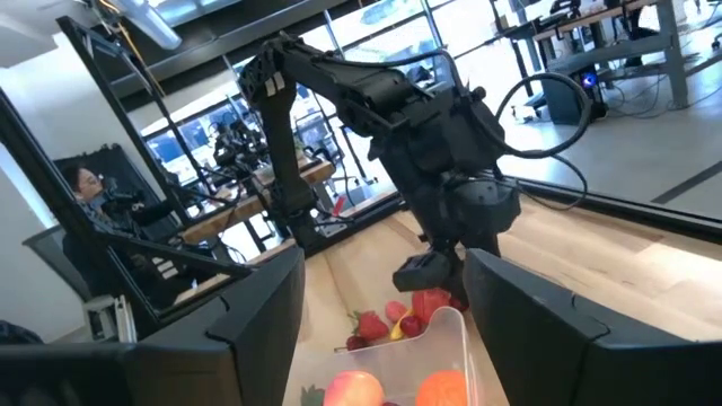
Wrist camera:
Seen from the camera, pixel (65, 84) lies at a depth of 3.42 meters.
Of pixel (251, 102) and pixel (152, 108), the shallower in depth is pixel (251, 102).
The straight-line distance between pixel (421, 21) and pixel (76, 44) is 3.36 meters.
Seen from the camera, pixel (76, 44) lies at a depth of 1.85 meters.
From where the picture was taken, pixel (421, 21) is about 4.12 meters away.
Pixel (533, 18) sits 3.69 meters from the camera.
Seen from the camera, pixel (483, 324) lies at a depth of 0.09 meters.
